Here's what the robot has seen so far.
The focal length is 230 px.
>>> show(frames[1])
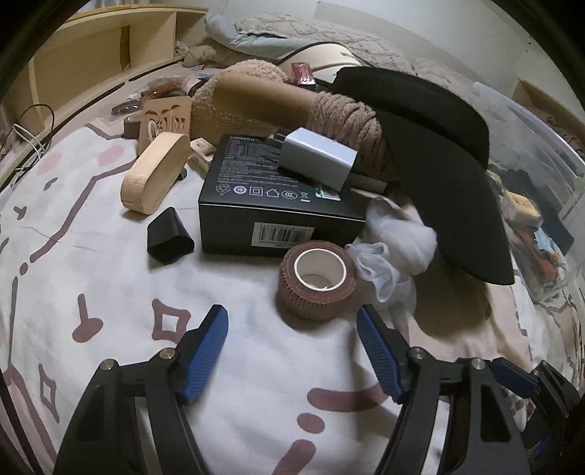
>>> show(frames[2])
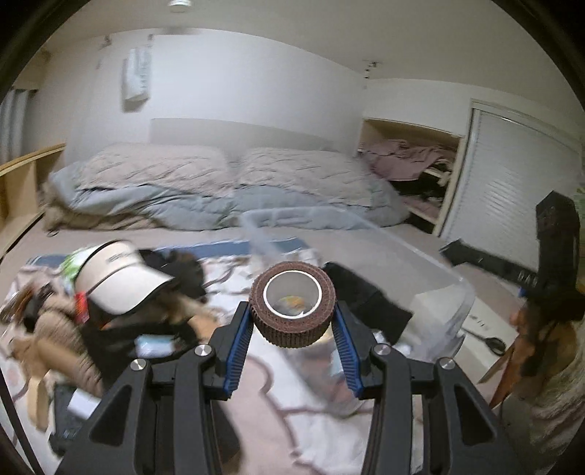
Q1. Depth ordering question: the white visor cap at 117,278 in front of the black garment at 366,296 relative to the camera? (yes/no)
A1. Yes.

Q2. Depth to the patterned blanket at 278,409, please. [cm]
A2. 26.9 cm.

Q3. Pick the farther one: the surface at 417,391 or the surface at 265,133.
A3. The surface at 265,133.

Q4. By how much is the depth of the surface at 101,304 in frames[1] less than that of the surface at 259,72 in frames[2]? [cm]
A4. 87.6 cm.

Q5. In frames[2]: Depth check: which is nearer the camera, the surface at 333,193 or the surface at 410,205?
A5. The surface at 333,193.

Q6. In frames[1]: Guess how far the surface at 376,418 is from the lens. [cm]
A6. 8.8 cm.

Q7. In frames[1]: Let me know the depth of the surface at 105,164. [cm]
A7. 17.6 cm.

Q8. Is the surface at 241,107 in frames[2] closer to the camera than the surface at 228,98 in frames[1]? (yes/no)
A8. No.

